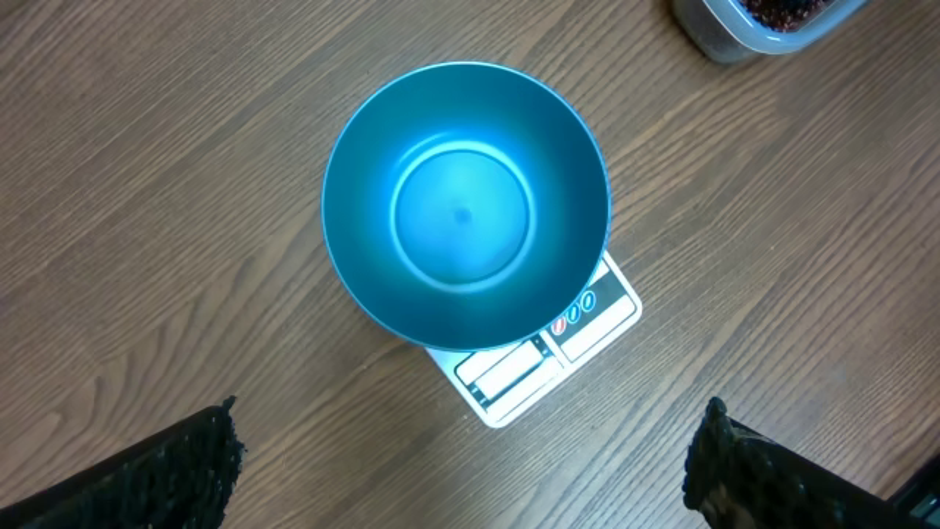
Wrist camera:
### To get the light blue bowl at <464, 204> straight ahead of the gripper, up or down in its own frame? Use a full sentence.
In the gripper frame, the vertical direction toward the light blue bowl at <464, 204> is down.

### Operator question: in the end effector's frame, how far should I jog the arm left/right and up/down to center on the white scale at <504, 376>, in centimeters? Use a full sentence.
The sideways and vertical offset from the gripper's axis to the white scale at <504, 376> is 2.5 centimeters to the right and 16.2 centimeters down.

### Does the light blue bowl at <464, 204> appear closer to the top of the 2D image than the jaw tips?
Yes.

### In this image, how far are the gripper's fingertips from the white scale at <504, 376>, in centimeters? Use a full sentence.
Right now, the white scale at <504, 376> is 27.2 centimeters from the gripper tips.

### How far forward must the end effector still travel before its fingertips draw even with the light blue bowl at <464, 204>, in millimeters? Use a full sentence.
Along where the gripper points, the separation between its tips and the light blue bowl at <464, 204> is 253 millimeters.

